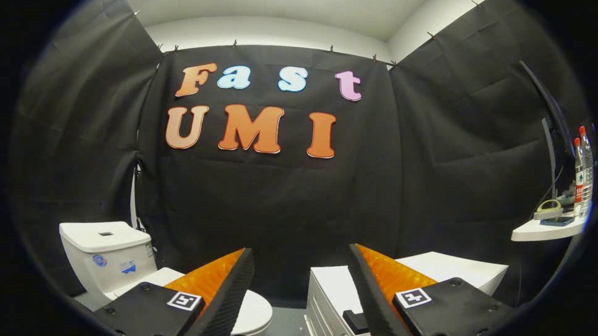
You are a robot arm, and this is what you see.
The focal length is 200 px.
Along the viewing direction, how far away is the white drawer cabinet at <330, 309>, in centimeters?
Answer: 35.9 centimeters
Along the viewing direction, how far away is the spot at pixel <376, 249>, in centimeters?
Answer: 116.0 centimeters
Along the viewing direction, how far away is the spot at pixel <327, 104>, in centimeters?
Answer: 127.5 centimeters
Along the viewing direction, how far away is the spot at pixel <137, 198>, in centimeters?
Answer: 120.9 centimeters
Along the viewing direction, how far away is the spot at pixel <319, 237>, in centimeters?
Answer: 116.5 centimeters
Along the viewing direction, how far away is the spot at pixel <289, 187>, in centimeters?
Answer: 119.5 centimeters
